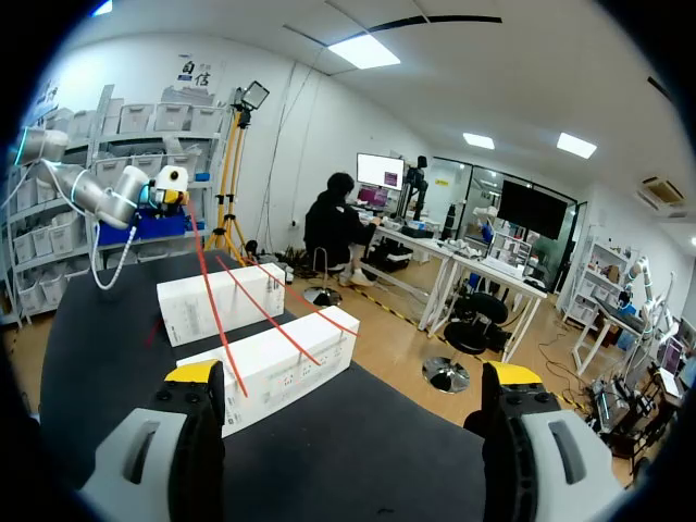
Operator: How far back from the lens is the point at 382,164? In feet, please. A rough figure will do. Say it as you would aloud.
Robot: eight feet
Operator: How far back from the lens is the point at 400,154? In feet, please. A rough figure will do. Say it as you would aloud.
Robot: fifteen feet
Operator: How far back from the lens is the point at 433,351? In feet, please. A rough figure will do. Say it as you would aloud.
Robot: six feet
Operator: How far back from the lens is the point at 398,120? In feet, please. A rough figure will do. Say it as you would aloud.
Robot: thirteen feet
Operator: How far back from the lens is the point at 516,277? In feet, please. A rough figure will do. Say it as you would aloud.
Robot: five feet
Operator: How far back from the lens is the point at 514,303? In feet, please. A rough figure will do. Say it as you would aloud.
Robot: nine feet
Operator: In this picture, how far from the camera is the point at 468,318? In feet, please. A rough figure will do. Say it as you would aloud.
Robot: seven feet
